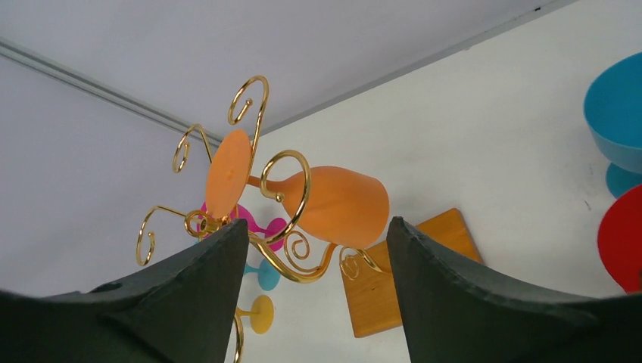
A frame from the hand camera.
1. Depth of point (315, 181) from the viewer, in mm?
306 mm
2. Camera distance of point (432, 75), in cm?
57.6 cm
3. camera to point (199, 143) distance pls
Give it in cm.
95.7 cm
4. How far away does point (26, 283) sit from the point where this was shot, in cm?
63.0 cm
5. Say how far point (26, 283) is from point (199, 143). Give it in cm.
50.2 cm
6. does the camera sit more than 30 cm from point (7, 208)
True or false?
True
